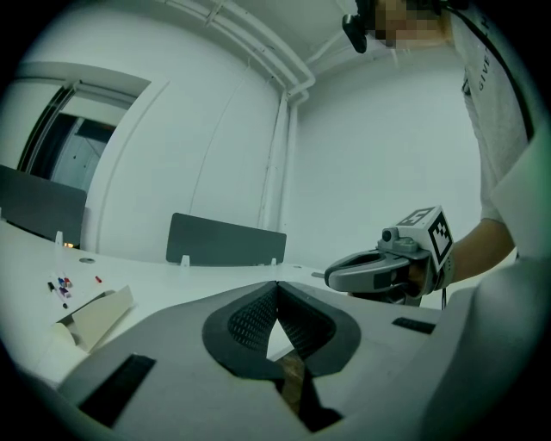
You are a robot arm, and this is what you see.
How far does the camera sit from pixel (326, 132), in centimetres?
Maybe 121.2 centimetres.

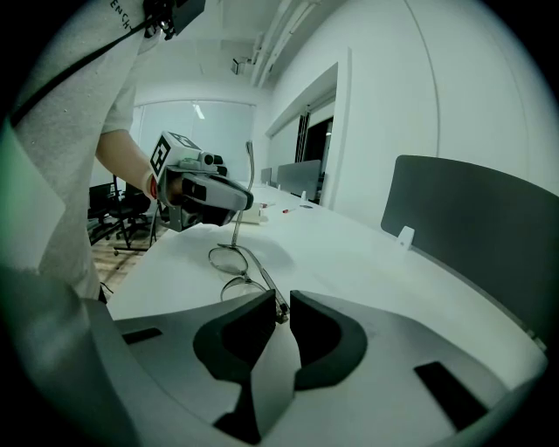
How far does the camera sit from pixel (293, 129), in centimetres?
Maybe 155.4 centimetres.

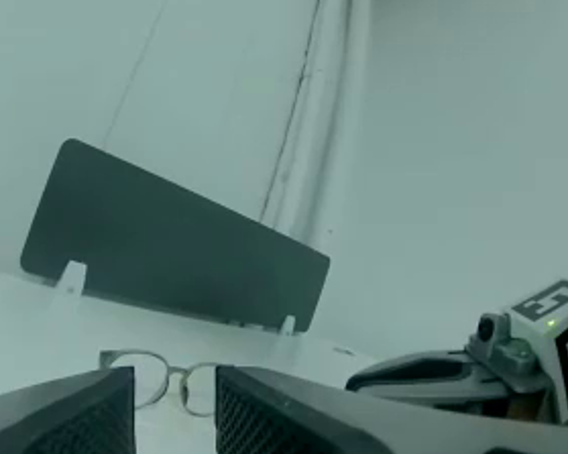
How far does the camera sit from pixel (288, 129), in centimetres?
Maybe 101.1 centimetres.

